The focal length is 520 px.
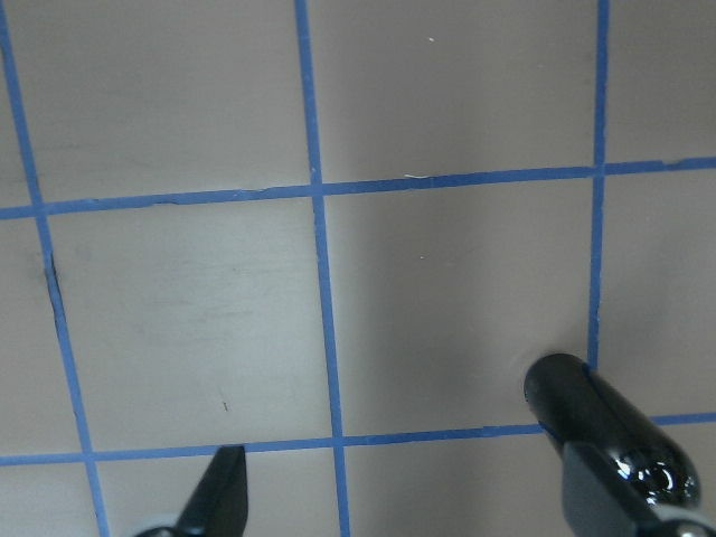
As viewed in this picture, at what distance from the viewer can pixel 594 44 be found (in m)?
0.418

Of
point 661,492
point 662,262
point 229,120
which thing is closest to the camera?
point 661,492

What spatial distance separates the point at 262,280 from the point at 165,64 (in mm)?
194

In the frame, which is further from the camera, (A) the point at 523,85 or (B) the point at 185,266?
(B) the point at 185,266

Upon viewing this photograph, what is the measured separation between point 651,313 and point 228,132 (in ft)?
1.332

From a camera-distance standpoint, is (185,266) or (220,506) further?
(185,266)

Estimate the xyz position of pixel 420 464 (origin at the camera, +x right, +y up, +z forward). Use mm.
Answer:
(55, -191, 500)

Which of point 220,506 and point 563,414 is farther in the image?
point 563,414

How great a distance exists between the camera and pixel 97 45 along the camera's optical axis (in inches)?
16.36

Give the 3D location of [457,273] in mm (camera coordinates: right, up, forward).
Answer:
(83, -5, 459)

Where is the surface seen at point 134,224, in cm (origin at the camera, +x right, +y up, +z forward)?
(-19.7, 3.7, 44.8)

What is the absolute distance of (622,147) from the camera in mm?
436

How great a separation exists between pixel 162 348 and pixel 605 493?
427mm

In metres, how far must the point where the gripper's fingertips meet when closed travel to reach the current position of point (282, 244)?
0.313

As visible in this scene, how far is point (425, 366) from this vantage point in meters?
0.478

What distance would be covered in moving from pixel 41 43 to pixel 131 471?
0.390m

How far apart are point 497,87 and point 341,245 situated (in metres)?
0.184

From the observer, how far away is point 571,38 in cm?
41.7

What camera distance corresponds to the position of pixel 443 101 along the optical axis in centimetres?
42.7

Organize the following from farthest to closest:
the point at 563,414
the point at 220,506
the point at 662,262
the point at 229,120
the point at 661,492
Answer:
the point at 662,262 > the point at 229,120 > the point at 563,414 > the point at 661,492 > the point at 220,506

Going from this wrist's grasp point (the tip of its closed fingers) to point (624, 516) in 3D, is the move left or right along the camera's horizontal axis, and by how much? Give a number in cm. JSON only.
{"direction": "right", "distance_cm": 4.5}

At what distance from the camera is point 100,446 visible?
49.4 centimetres

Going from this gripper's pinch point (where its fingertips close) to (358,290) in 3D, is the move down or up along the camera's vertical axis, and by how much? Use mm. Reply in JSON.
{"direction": "up", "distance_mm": 38}

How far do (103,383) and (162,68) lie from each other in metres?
0.286

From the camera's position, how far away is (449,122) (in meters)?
0.431

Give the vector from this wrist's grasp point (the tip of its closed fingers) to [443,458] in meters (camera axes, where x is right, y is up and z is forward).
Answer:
(0.066, -0.125, 0.338)

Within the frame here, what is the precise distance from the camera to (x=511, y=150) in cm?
43.6
